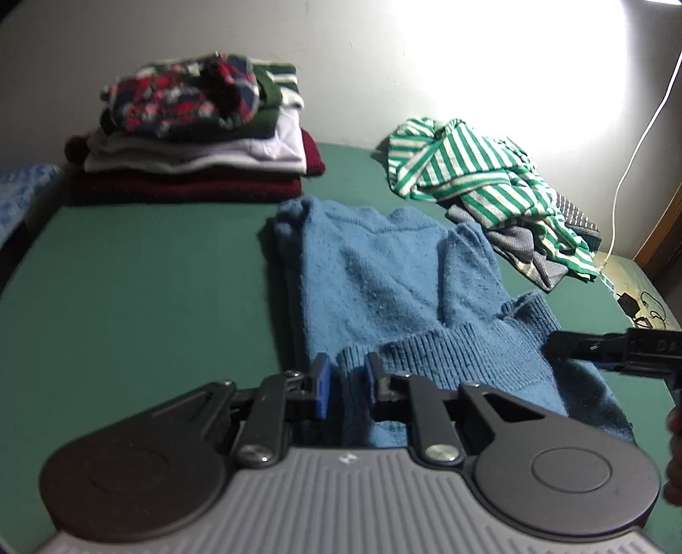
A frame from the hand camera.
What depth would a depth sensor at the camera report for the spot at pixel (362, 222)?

In camera coordinates, the spot at pixel (362, 222) has a depth of 31.7 cm.

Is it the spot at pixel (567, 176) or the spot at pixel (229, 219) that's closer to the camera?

In the depth comparison of the spot at pixel (567, 176) and the spot at pixel (229, 219), the closer one is the spot at pixel (229, 219).

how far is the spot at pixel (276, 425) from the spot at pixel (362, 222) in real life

In the real scene, the spot at pixel (362, 222) and the spot at pixel (276, 425) are separated by 26.8 cm, point to point.

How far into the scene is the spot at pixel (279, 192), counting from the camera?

The estimated depth of the spot at pixel (279, 192) from the camera is 31.7 cm.

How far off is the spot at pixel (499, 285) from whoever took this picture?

The spot at pixel (499, 285) sits 26.8 cm from the camera.

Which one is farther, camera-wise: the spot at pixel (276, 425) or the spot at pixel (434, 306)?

Of the spot at pixel (276, 425) and the spot at pixel (434, 306), the camera is farther from the spot at pixel (434, 306).

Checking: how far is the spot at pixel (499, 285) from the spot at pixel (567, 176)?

The Euclidean distance from the spot at pixel (499, 285) to the spot at pixel (567, 176) measures 60.5 cm.

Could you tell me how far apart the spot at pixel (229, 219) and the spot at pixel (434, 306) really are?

Straight-line distance, the spot at pixel (229, 219) to the spot at pixel (434, 306): 20.8 cm.

